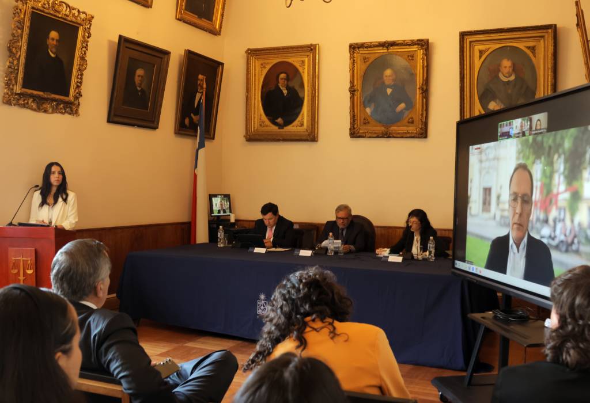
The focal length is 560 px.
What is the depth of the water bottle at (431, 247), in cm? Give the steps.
Edge pixels: (431, 236), (430, 260)
Physical span ≈ 25.4 cm
Span in pixels = √((431 - 430)² + (260 - 236)²) = 24 px
Depth = focal length · physical span / span in pixels = 560 · 25.4 / 24 = 592.7 cm
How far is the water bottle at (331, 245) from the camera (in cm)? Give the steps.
Edge pixels: (331, 232), (330, 255)
Physical span ≈ 25.6 cm
Span in pixels = √((331 - 330)² + (255 - 232)²) = 23 px
Depth = focal length · physical span / span in pixels = 560 · 25.6 / 23 = 623.3 cm
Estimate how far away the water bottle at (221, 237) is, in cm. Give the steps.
Edge pixels: (221, 225), (221, 247)
Physical span ≈ 26.6 cm
Span in pixels = 247 - 225 = 22 px
Depth = focal length · physical span / span in pixels = 560 · 26.6 / 22 = 677.1 cm
